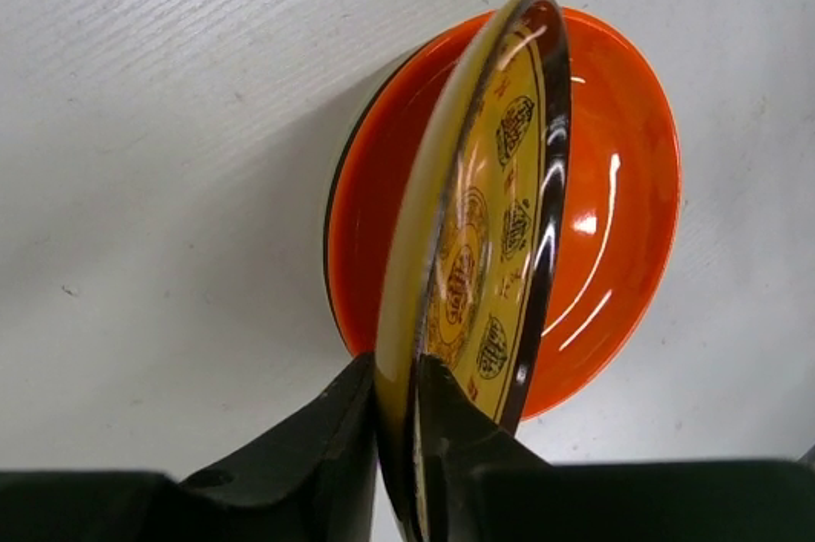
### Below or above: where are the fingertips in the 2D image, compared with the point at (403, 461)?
above

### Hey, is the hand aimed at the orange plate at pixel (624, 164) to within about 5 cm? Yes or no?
no

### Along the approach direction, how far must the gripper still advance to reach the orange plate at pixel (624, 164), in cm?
about 10.8 cm

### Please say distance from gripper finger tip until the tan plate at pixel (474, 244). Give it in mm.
about 52 mm

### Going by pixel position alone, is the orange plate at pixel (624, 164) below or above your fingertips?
above

